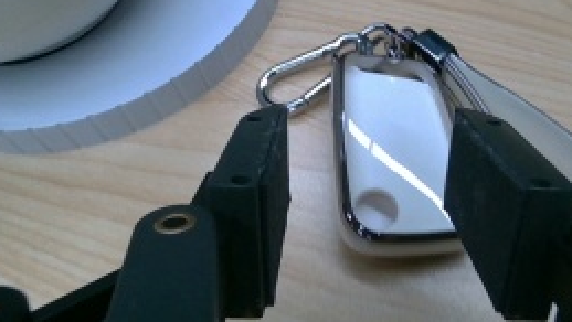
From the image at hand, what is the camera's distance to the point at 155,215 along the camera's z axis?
0.075m

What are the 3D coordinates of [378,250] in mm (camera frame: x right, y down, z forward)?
(26, 24, 132)

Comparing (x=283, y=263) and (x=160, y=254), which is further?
(x=283, y=263)

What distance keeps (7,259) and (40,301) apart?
0.066 ft

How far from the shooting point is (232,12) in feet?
0.596

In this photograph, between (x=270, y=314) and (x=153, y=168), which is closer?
(x=270, y=314)

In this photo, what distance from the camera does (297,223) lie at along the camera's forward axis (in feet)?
0.499

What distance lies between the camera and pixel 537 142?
0.137 meters

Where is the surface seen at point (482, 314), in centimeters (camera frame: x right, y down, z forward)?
(5.5, 4.3, 13.1)

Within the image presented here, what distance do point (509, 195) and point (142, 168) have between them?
12.8cm

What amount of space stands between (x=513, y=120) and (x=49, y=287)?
0.150m

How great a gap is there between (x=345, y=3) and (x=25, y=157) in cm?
13.5

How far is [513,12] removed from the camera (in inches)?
7.13

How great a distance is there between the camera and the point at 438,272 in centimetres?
13.8

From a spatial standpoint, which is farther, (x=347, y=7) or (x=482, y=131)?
(x=347, y=7)

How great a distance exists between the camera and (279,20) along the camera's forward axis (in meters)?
0.195

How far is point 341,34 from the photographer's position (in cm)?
18.7

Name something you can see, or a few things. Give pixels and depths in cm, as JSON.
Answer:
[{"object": "small metal clip", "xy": [299, 82], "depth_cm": 17.9}, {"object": "grey strap", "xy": [570, 155], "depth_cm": 13.2}, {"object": "white key fob", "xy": [392, 155], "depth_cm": 14.4}]
